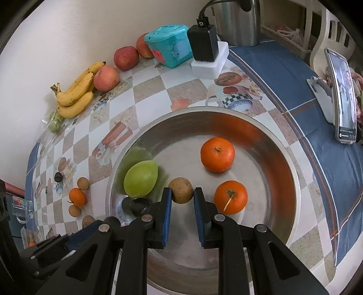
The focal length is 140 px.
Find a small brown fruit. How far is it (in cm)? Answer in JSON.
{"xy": [181, 190], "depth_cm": 12.3}
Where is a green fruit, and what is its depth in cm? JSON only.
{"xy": [141, 178], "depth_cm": 16.1}
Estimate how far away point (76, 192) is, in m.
0.195
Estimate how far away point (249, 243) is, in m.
0.063
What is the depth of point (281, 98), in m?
0.175
